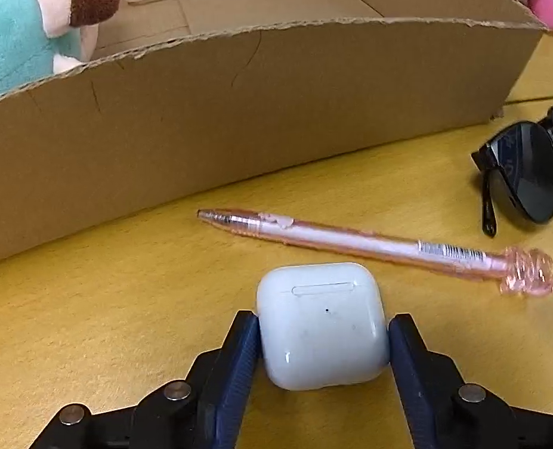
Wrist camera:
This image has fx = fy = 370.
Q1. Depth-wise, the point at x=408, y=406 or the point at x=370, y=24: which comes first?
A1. the point at x=408, y=406

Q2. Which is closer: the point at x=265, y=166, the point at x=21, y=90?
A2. the point at x=21, y=90

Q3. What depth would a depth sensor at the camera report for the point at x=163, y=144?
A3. 0.120 m

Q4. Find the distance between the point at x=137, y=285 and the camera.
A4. 0.135 m

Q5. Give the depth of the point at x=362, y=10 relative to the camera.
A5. 0.279 m

